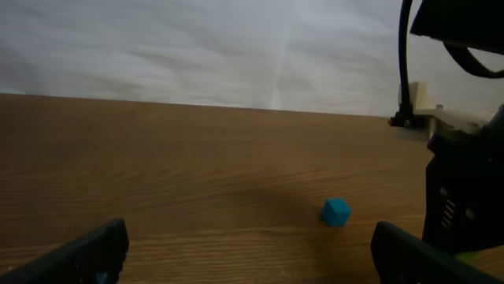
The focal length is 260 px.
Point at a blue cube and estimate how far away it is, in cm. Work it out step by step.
Location: (335, 211)
Edge pixels: (321, 212), (351, 212)
Span in pixels = 351 - 321 = 30 px
Physical span ≈ 3.9 cm
Depth = focal length · physical span / span in pixels = 260 · 3.9 / 30 = 33.8 cm
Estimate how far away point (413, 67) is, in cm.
70.9
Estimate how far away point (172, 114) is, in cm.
56.5
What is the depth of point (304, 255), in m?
0.30
